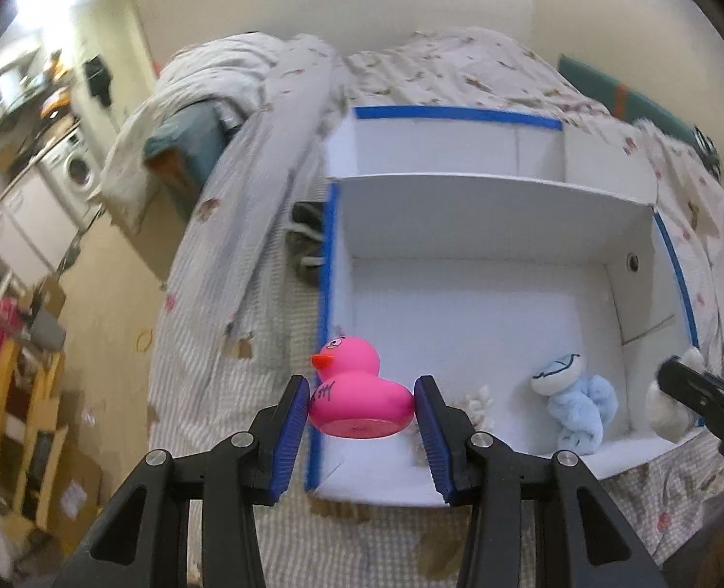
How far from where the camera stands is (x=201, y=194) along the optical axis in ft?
1.38

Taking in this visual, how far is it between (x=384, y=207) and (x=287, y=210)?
235 mm

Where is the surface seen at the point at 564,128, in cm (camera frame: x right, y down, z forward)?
(33.1, -27.5, 35.3)

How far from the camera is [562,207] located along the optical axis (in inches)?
8.96

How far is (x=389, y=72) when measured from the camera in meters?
0.87

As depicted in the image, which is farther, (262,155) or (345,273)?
(262,155)

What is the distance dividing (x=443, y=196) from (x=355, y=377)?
183mm

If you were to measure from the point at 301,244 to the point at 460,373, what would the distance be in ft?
0.83

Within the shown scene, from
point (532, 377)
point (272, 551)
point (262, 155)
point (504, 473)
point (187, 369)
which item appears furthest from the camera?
point (262, 155)

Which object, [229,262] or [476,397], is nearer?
[476,397]

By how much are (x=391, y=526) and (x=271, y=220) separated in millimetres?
407

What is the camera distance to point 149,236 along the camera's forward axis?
690 mm

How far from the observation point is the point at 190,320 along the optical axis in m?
0.33

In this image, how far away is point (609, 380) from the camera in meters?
0.24

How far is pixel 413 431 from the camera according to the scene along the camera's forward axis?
0.833ft

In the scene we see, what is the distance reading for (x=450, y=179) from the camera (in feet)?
0.72

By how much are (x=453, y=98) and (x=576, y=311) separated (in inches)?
30.35

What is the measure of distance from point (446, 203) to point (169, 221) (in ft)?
2.23

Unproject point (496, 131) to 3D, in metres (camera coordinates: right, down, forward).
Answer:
(0.207, -0.252, 0.380)

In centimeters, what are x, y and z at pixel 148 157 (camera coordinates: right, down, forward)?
(-31.4, -20.5, 32.5)

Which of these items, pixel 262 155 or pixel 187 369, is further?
pixel 262 155

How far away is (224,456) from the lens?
67 millimetres

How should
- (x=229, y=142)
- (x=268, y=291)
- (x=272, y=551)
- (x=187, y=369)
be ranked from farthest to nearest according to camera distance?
(x=229, y=142) > (x=268, y=291) > (x=187, y=369) > (x=272, y=551)
